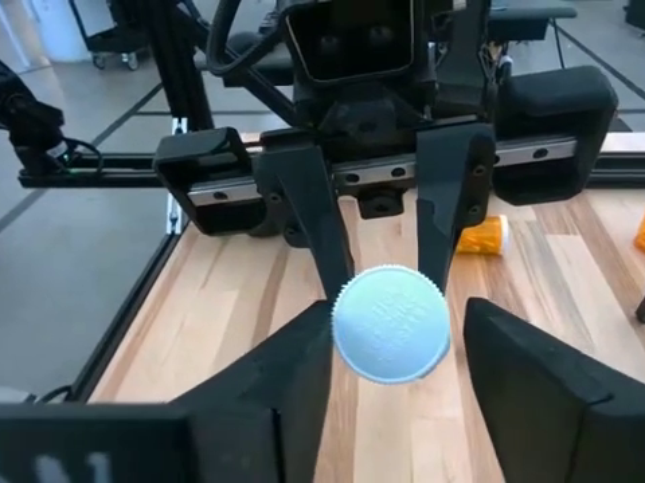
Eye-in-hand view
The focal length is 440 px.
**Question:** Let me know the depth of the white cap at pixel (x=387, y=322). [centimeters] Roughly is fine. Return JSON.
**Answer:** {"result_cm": 10}

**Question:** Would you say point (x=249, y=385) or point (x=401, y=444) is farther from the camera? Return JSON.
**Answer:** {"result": "point (x=401, y=444)"}

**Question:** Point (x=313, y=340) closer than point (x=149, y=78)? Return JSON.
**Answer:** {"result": true}

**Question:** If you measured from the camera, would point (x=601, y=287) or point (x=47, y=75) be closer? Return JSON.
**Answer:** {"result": "point (x=601, y=287)"}

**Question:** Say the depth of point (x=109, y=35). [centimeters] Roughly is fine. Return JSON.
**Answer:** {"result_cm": 355}

